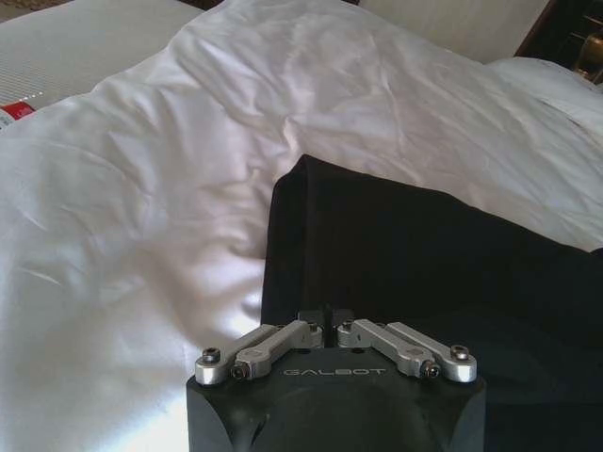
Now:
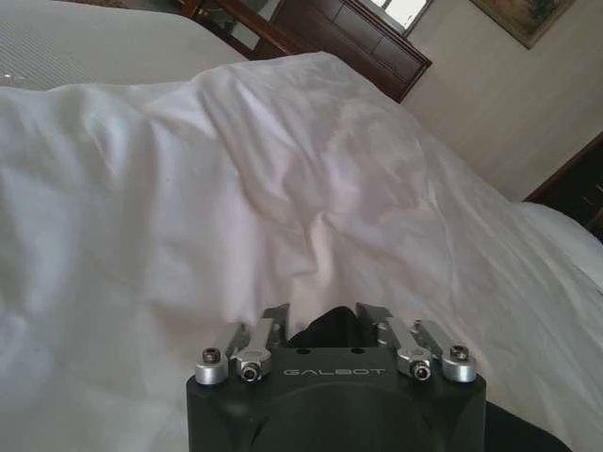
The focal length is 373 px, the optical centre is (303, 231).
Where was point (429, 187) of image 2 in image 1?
[382, 75]
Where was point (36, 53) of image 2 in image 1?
[37, 69]
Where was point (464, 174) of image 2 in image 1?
[424, 52]
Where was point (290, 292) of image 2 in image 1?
[276, 164]
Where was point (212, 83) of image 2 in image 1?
[182, 47]
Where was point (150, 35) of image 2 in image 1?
[108, 18]
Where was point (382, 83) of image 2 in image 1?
out of view
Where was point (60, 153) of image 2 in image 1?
[124, 120]
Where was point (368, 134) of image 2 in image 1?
[321, 45]
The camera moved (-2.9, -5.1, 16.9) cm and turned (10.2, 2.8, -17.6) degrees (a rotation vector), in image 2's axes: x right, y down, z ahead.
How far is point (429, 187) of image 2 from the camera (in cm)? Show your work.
Match in image 1: (382, 75)
Lens distortion: small
Without the rotation = (382, 75) rotated by (-10.2, -2.8, 17.6) degrees = (391, 175)
Disparity in x = 391 - 429 = -38 px
Pixels from centre = 391 - 303 = 88 px
Depth = (focal length * move right - pixels from centre * move ahead) / disparity = (373 * (-2.9) - 88 * 16.9) / (-38) = (-1081.7 - 1487.2) / (-38) = -2568.9 / (-38) = 67.6 cm
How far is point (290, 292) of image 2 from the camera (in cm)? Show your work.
Match in image 1: (276, 164)
Lens distortion: small
Without the rotation = (276, 164) rotated by (-10.2, -2.8, 17.6) degrees = (270, 222)
Disparity in y = 222 - 292 = -70 px
Pixels from centre = 222 - 231 = -9 px
Depth = (focal length * move down - pixels from centre * move ahead) / disparity = (373 * (-5.1) - (-9) * 16.9) / (-70) = (-1902.3 - (-152.1)) / (-70) = -1750.2 / (-70) = 25.0 cm
